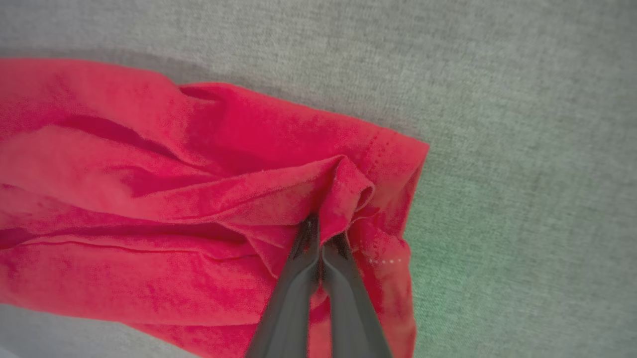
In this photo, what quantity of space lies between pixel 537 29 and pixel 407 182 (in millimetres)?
75

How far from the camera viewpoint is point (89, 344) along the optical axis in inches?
5.82

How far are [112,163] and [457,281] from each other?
5.90 inches

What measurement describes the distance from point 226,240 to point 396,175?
75 millimetres

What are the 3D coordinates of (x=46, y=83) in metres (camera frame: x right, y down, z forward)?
(-0.115, -0.041, 0.097)

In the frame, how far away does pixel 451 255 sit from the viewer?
9.9 cm

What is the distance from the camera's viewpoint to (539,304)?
97mm

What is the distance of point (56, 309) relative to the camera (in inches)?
4.90

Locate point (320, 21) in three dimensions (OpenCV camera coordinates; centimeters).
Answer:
(0.1, -6.2, 9.5)

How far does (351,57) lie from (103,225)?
0.440ft

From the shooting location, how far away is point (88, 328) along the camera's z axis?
144 millimetres

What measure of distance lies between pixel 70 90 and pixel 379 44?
0.127 m

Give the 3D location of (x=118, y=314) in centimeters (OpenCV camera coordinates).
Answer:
(-9.8, 6.7, 11.6)

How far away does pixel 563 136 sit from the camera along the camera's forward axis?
0.088 metres

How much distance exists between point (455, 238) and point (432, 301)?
3.0 cm

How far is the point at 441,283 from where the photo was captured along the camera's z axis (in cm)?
10.1

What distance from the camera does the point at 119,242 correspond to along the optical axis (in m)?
0.109

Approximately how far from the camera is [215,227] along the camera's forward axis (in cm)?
10.3
